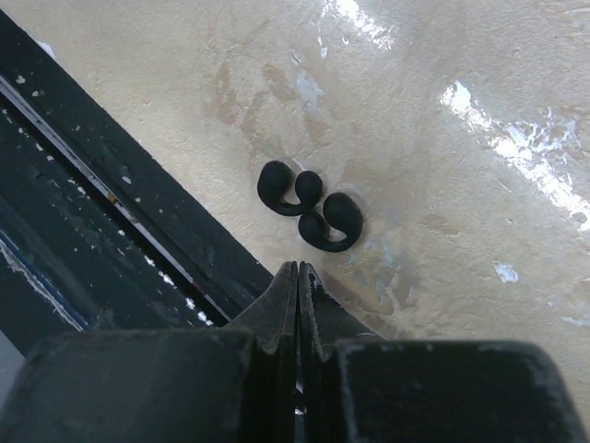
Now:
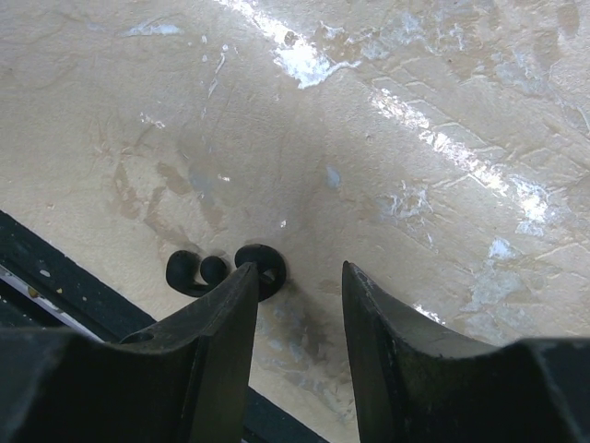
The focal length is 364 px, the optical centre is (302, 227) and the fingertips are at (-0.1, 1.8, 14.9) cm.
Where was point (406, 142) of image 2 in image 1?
[562, 60]
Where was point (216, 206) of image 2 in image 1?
[321, 117]
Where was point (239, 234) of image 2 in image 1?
[342, 152]
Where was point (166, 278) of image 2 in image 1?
[258, 187]
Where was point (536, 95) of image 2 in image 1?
out of view
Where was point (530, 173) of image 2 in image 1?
out of view
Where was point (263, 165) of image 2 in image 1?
[382, 76]
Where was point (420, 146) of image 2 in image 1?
[581, 66]
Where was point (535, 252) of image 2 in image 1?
out of view
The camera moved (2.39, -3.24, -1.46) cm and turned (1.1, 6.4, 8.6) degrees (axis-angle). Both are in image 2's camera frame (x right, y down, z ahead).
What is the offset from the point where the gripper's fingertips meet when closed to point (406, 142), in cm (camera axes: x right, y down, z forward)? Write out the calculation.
Match in image 1: (562, 60)
Lens distortion: small
With the camera's turn undone = (562, 60) rotated by (-1.1, -6.4, -8.6) degrees = (479, 48)
Shift in y = 48 − 142 = -94 px
Pixels from centre = 48 − 227 = -179 px
Depth = (focal length × move down − pixels from centre × move ahead) ÷ shift = (364 × (-3.24) − (-179) × (-1.46)) ÷ (-94) = (-1179.36 − 261.34) ÷ (-94) = -1440.7 ÷ (-94) = 15.3 cm
Right of the camera = (x − centre x) × depth ÷ focal length = (406 − 302) × 15.3 ÷ 364 = 4.4 cm
Down from the camera = (y − centre y) × depth ÷ focal length = (142 − 227) × 15.3 ÷ 364 = -3.6 cm
From the fingertips = (right, down, depth) − fingertips = (4.4, -3.6, 15.3) − (-0.1, 1.8, 14.9) = (4.5, -5.4, 0.4) cm
Would closing now pinch that exact spot? no
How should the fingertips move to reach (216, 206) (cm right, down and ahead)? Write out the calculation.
Match in image 1: (321, 117)
Lens distortion: small
With the camera's turn undone = (321, 117) rotated by (-1.1, -6.4, -8.6) degrees = (264, 126)
Shift in y = 126 − 206 = -80 px
Pixels from centre = 126 − 227 = -101 px
Depth = (focal length × move down − pixels from centre × move ahead) ÷ shift = (364 × (-3.24) − (-101) × (-1.46)) ÷ (-80) = (-1179.36 − 147.46) ÷ (-80) = -1326.82 ÷ (-80) = 16.6 cm
Right of the camera = (x − centre x) × depth ÷ focal length = (216 − 302) × 16.6 ÷ 364 = -3.9 cm
Down from the camera = (y − centre y) × depth ÷ focal length = (206 − 227) × 16.6 ÷ 364 = -1.0 cm
From the fingertips = (right, down, depth) − fingertips = (-3.9, -1.0, 16.6) − (-0.1, 1.8, 14.9) = (-3.8, -2.8, 1.7) cm
Would closing now pinch that exact spot? no
